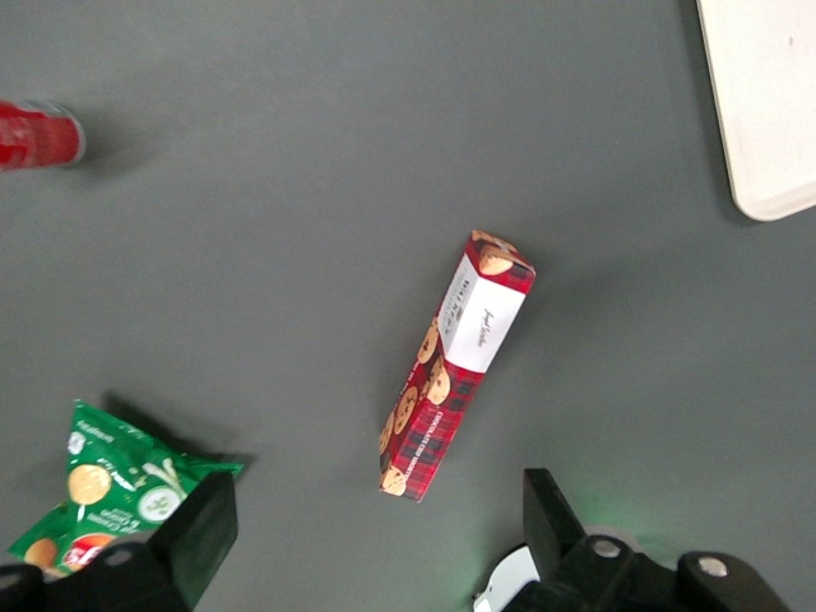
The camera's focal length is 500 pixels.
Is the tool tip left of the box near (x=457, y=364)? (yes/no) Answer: Yes
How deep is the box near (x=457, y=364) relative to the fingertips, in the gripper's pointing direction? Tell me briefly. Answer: 0.225m ahead.
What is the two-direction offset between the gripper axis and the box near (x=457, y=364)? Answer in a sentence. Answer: You'd move 0.049m to the right and 0.026m down.
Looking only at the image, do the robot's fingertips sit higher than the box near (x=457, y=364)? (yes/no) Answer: No.
